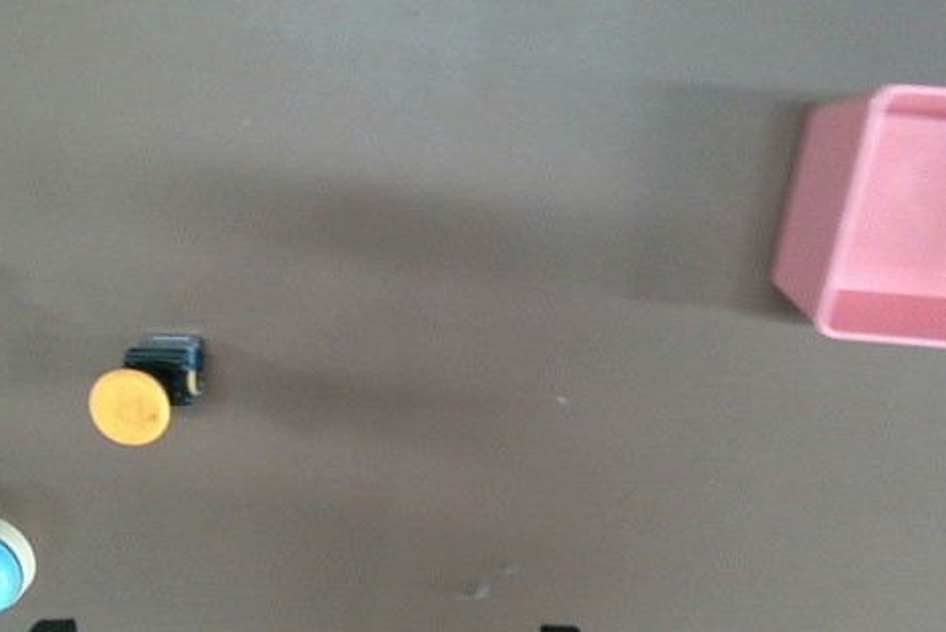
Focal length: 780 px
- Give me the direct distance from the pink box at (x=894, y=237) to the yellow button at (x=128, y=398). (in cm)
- 40.1 centimeters
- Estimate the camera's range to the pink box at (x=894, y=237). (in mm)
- 404 millimeters
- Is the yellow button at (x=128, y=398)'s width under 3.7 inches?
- Yes
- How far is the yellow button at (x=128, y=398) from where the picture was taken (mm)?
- 377 millimeters
